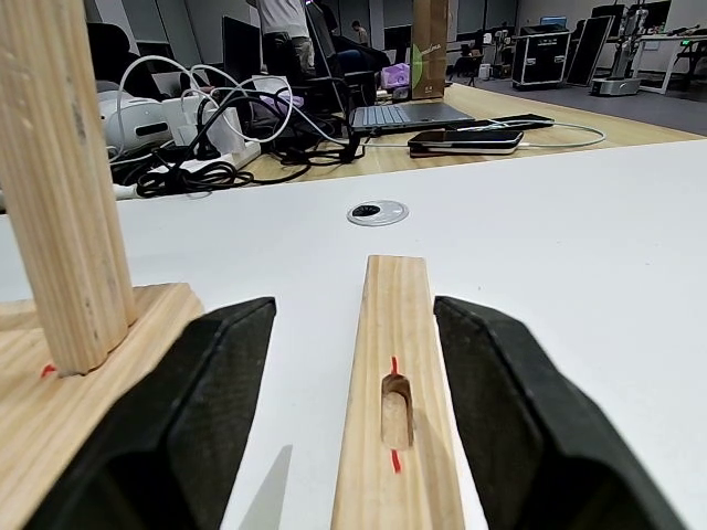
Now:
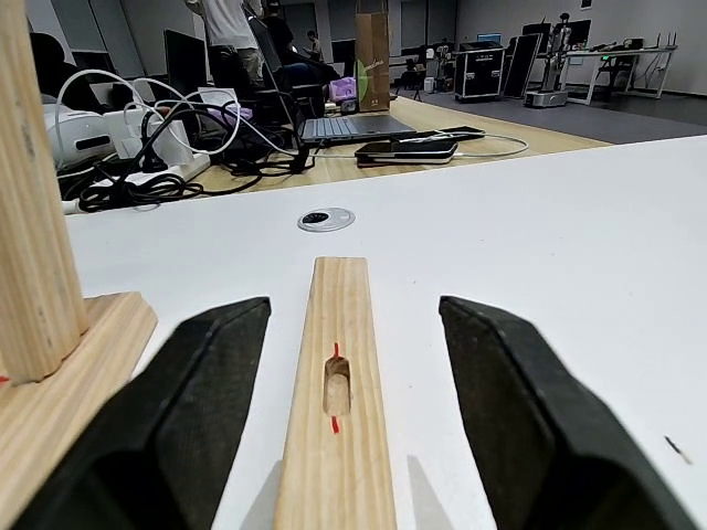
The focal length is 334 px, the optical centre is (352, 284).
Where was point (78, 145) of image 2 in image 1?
[138, 131]
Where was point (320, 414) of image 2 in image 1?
[378, 445]
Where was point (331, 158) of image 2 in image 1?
[383, 147]
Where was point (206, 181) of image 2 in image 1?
[256, 170]
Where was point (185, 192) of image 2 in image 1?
[236, 180]
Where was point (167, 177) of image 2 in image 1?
[219, 164]
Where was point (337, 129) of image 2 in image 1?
[389, 117]
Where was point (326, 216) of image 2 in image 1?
[377, 210]
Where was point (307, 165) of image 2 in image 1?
[357, 154]
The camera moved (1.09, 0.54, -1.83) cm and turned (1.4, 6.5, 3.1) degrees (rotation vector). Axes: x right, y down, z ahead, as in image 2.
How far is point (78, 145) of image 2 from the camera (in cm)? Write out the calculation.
Same point in image 1: (138, 131)
Lens distortion: small
Corrected for the turn = (138, 131) rotated by (-1.4, -6.5, -3.1) degrees = (74, 142)
Parallax in x = 74 - 78 = -4 px, too small to triangulate
Depth by eye: about 51.9 cm
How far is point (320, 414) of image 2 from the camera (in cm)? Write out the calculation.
Same point in image 1: (378, 445)
Lens distortion: small
Corrected for the turn = (378, 445) rotated by (-1.4, -6.5, -3.1) degrees = (349, 454)
Parallax in y = 454 - 414 = 40 px
Pixels from centre = 454 - 284 = 170 px
Depth = (focal length * move down - pixels from centre * move ahead) / parallax = (334 * 0.54 - 170 * (-1.83)) / 40 = (180.36 - (-311.1)) / 40 = 491.46 / 40 = 12.3 cm
